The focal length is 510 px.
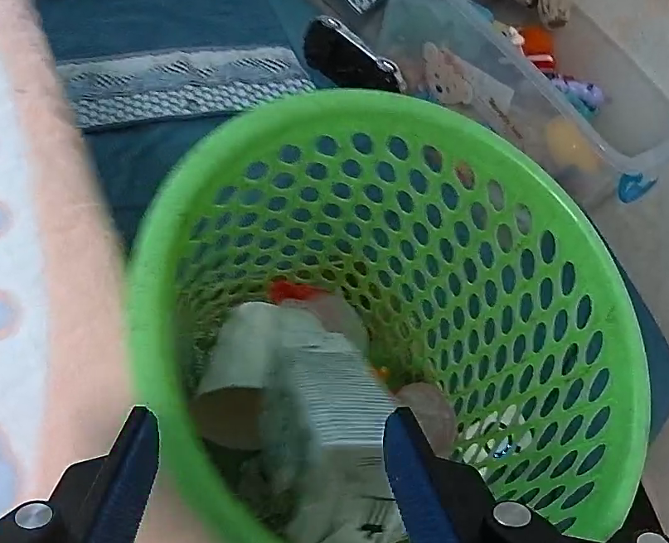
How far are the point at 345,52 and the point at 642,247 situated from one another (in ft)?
1.890

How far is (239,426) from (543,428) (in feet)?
0.626

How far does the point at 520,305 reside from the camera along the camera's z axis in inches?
13.02

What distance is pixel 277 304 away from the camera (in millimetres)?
356

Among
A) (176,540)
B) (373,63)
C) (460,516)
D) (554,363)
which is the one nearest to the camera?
(460,516)

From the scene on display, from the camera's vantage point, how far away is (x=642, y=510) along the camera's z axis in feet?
2.857

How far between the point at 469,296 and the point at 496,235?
57 mm

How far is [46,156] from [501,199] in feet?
0.849

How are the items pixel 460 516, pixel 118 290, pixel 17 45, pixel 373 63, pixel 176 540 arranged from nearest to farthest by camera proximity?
pixel 460 516 < pixel 176 540 < pixel 118 290 < pixel 17 45 < pixel 373 63

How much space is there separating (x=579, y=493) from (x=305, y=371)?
16.6 centimetres

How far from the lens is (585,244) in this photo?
0.932 ft

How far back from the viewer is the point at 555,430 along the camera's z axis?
284 mm

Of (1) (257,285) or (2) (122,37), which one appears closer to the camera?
(1) (257,285)

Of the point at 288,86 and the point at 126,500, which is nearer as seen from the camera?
the point at 126,500

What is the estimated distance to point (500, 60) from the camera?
547mm

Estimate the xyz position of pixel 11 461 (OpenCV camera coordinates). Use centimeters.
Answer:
(-11.2, 6.7, 14.4)

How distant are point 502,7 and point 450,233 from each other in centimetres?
63.3

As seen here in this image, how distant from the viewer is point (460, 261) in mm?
351

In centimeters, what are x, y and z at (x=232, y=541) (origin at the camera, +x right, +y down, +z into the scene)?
(-3.1, 8.7, 14.6)

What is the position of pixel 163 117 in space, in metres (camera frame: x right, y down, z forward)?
(-0.223, -0.209, 0.634)

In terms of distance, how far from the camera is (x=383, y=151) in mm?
295

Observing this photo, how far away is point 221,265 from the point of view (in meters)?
0.294

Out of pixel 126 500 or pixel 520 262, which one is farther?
pixel 520 262
